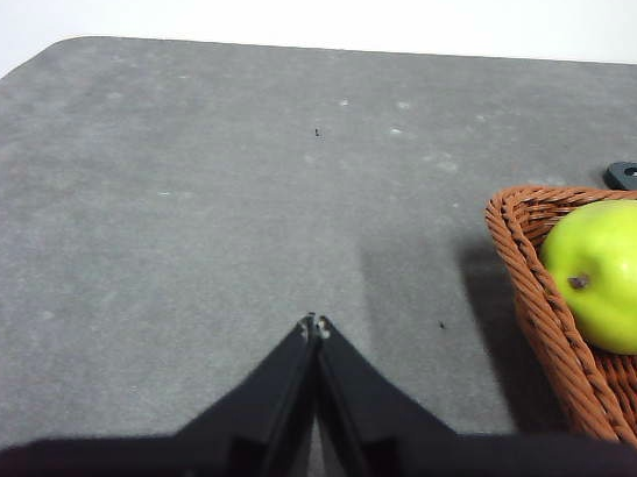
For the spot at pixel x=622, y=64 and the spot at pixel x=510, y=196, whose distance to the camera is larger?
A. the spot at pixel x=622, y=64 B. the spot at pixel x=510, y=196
A.

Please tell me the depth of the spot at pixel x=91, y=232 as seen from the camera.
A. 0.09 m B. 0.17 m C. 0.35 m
C.

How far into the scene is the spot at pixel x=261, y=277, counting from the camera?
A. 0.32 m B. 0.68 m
A.

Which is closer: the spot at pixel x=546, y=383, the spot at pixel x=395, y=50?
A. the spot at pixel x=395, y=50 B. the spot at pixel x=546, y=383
B.

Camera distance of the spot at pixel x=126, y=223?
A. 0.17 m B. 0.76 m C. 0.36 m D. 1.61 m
C.

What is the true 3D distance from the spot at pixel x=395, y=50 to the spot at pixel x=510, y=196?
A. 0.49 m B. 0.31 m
A.

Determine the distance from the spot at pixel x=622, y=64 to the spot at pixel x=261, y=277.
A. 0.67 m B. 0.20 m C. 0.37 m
A.

